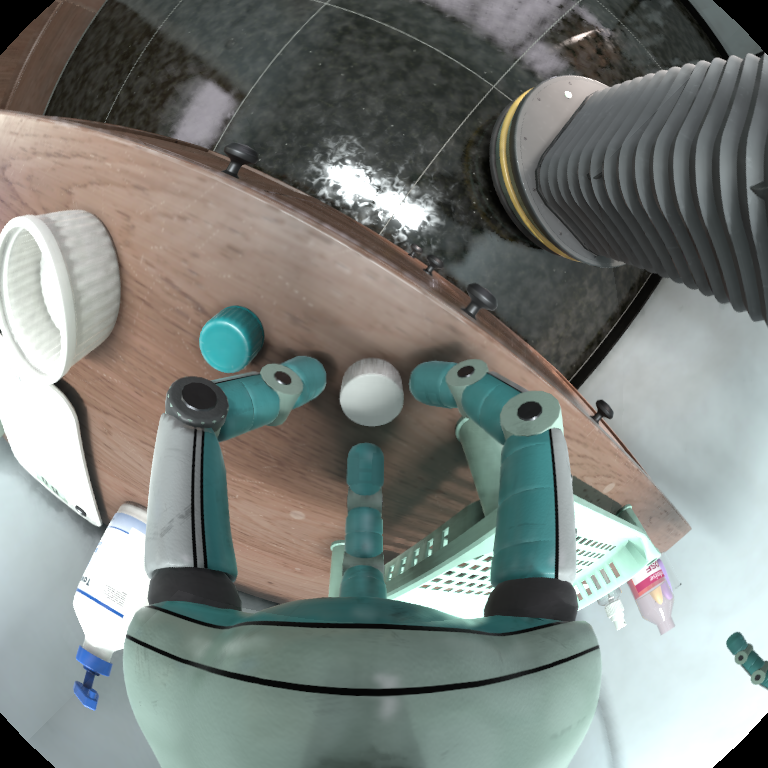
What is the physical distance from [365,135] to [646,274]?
116.5cm

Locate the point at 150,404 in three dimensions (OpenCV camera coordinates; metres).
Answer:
(-0.148, 0.013, 0.153)

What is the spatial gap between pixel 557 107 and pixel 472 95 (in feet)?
0.982

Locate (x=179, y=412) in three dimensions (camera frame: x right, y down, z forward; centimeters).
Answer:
(-5.0, 0.7, 6.3)

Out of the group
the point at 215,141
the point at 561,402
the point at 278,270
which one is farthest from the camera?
the point at 215,141

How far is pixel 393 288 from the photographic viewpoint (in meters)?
0.127

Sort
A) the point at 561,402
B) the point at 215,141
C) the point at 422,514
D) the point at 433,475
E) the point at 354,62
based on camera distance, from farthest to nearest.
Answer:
the point at 215,141 > the point at 354,62 > the point at 422,514 > the point at 433,475 > the point at 561,402

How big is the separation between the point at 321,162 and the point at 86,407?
0.851 m

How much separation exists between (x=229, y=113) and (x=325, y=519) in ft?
3.546

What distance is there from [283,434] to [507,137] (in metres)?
0.818

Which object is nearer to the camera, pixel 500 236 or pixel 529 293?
pixel 500 236

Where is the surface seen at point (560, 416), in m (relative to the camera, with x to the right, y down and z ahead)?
(0.047, 0.009, 0.071)

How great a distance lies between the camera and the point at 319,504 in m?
0.199

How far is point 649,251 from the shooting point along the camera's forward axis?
0.365 meters

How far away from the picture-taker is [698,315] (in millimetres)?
622

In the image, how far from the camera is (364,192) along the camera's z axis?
0.754 meters

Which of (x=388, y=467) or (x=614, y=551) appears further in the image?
(x=614, y=551)

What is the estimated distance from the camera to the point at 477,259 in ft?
2.828

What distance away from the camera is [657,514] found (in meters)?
0.270

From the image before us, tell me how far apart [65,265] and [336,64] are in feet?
3.245

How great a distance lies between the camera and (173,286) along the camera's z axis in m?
0.119

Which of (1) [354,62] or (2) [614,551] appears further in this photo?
(1) [354,62]

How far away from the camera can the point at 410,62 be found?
0.528m
